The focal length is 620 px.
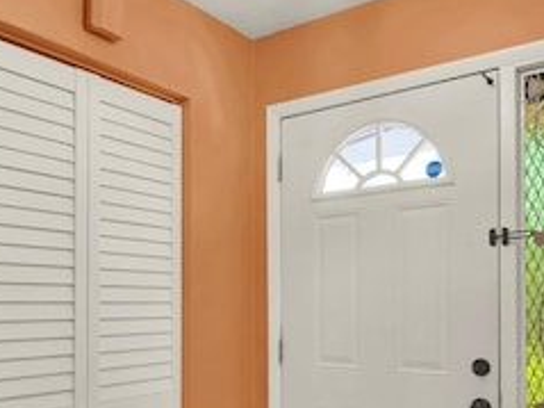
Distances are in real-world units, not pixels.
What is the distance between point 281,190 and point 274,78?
0.52m

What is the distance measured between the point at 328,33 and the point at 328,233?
864mm

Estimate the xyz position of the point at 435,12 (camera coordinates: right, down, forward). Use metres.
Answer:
(0.62, -0.71, 2.53)

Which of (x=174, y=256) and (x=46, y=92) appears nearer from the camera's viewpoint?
(x=46, y=92)

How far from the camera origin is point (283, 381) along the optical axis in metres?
2.69

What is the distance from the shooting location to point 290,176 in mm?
2813

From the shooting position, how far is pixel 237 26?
294 centimetres

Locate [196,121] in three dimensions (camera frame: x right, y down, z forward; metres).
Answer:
(-0.32, -0.33, 2.69)

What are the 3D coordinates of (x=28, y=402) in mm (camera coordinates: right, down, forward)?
(-794, 647, 1929)

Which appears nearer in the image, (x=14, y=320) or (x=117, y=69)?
(x=14, y=320)

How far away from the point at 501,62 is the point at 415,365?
1148 mm

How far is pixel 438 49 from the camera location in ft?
8.21

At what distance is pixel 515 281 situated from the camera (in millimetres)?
2176

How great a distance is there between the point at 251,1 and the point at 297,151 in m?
0.64

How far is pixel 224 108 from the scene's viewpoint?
9.36 feet

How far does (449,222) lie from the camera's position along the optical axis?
2.36 m

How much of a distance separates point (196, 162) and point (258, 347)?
0.88 meters

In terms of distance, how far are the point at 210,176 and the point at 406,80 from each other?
89cm

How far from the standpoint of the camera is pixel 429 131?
8.07ft

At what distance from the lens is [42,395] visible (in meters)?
1.97

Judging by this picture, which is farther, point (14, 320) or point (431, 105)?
point (431, 105)
